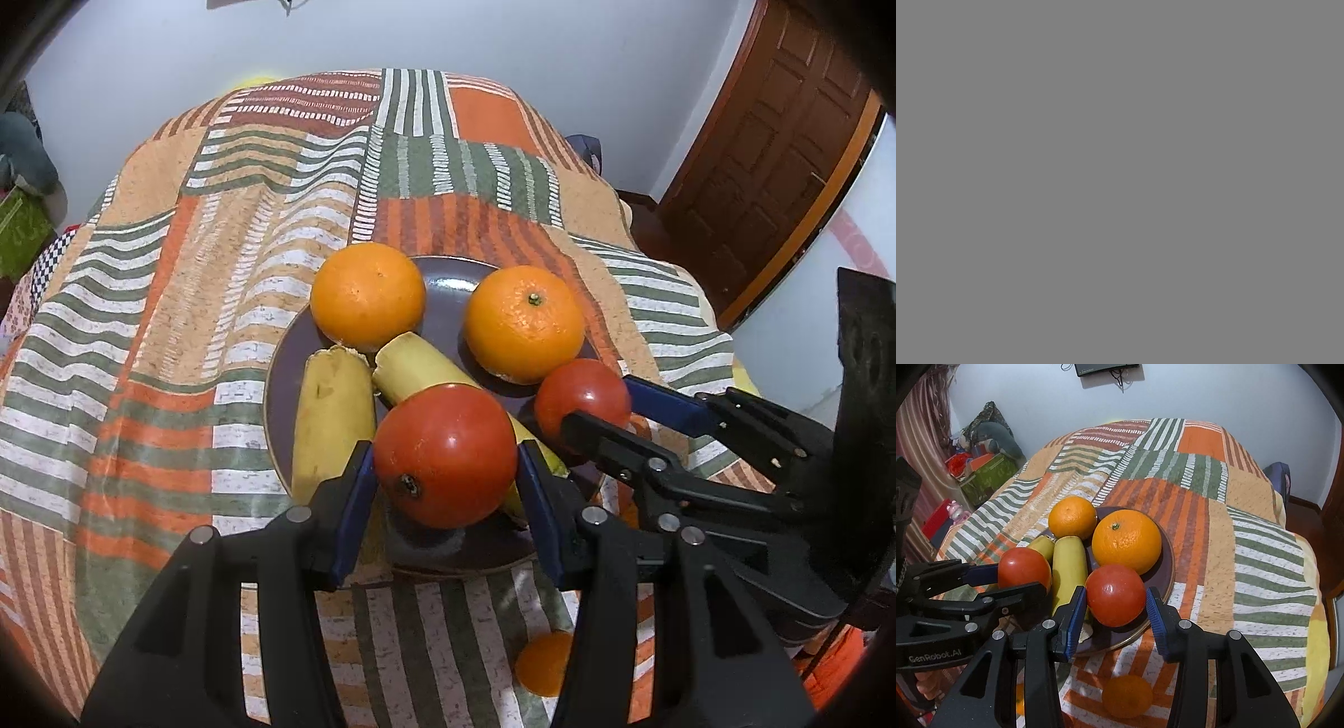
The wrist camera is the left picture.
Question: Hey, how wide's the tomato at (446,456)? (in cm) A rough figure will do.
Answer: It's about 5 centimetres across.

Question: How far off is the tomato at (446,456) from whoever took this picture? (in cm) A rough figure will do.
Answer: I'd say 10 centimetres.

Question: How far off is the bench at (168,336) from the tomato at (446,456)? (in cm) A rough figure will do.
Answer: I'd say 21 centimetres.

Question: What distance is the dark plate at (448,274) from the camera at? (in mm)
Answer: Looks like 227 millimetres.

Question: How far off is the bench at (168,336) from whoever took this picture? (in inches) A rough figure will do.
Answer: It's 7 inches away.

